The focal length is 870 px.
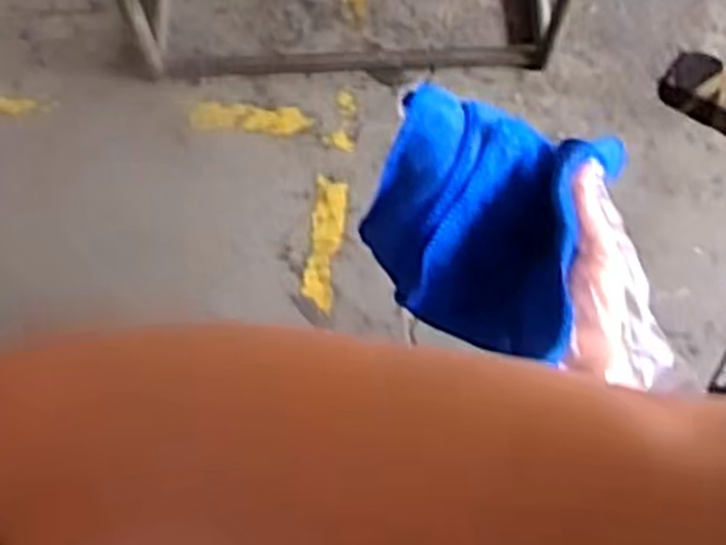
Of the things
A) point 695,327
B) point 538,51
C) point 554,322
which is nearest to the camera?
point 554,322

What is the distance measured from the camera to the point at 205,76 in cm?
115.2

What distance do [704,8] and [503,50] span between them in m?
0.284

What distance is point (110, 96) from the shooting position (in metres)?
1.139

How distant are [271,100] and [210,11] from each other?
0.161m

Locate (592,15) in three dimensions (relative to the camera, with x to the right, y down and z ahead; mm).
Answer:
(312, -349, 1161)

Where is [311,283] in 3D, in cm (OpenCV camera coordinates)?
(-6.1, 1.2, 104.7)

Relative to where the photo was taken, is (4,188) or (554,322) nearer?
(554,322)

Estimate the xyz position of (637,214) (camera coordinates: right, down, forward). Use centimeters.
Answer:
(32.8, -6.9, 102.8)

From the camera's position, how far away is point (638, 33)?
1.139 metres

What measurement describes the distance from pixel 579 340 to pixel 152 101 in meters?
0.822

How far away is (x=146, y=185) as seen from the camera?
43.68 inches

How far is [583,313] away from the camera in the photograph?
1.507 feet

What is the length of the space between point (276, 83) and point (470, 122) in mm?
721

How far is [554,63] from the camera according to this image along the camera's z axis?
1.128 m

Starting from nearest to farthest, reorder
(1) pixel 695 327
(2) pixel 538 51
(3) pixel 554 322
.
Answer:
(3) pixel 554 322, (1) pixel 695 327, (2) pixel 538 51

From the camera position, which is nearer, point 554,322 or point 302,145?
point 554,322

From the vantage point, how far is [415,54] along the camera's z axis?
44.83 inches

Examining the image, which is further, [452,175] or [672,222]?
[672,222]

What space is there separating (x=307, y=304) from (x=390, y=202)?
0.573m

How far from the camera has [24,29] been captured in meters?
1.188

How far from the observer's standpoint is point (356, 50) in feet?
3.785

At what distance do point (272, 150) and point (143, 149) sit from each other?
0.164 m
